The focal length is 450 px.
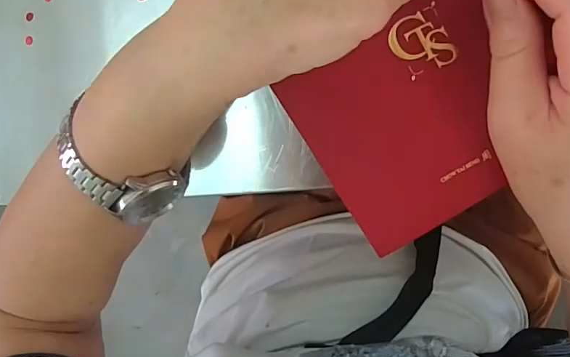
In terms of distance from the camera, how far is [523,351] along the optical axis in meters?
0.308

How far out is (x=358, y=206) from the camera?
221mm

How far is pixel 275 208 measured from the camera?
0.377 m

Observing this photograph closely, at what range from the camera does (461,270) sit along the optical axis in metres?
0.324

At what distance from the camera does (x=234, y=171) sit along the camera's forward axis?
0.402 meters

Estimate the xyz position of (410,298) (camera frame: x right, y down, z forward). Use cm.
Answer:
(8.7, 8.7, 30.1)

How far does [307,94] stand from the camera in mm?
206

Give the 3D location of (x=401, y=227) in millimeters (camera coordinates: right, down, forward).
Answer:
(59, 26, 223)

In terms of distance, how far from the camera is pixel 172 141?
0.526 feet

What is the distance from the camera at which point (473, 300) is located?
0.305 meters

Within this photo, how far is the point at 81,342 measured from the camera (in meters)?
0.213
